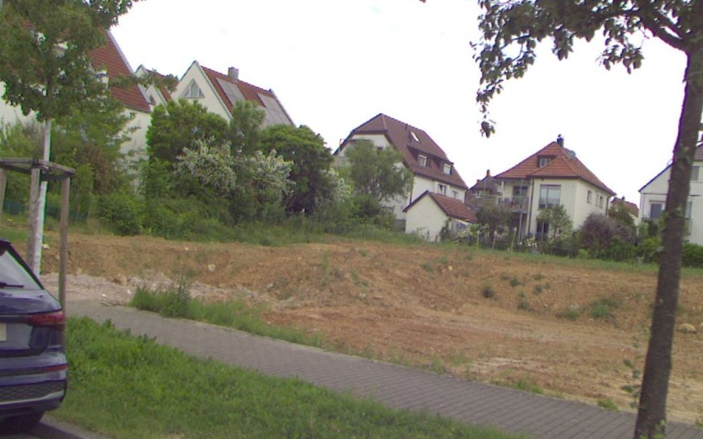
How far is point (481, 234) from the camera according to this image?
56680 millimetres

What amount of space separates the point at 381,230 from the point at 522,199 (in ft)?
63.3

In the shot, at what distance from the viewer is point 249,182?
40.4 meters

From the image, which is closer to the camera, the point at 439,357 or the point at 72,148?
the point at 439,357

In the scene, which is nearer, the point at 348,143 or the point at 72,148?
the point at 72,148

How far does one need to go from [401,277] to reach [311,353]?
1342cm

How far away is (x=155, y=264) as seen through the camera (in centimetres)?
2123

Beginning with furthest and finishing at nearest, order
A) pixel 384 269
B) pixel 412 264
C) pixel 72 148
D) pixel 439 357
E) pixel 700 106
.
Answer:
pixel 72 148, pixel 412 264, pixel 384 269, pixel 439 357, pixel 700 106

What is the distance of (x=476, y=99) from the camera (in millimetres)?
5784

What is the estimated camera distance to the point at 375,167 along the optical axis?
194 feet

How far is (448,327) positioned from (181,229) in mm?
20058

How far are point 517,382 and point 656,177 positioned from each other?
52.0 metres

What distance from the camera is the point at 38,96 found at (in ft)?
25.7

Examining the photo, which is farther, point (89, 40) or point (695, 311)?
point (695, 311)

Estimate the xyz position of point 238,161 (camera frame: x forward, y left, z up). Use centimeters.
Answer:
(3862, 583, 287)

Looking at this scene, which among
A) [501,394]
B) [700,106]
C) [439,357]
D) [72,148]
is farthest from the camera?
[72,148]

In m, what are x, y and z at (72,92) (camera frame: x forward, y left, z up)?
(7.70, 2.83, 1.24)

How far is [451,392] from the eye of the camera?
7543 millimetres

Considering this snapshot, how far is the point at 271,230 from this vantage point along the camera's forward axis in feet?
131

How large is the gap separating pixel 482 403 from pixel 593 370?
14.4ft

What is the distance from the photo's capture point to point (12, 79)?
27.1 ft

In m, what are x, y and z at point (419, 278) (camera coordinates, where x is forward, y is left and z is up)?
(23.11, -2.20, -1.81)

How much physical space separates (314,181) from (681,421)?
41.0 meters
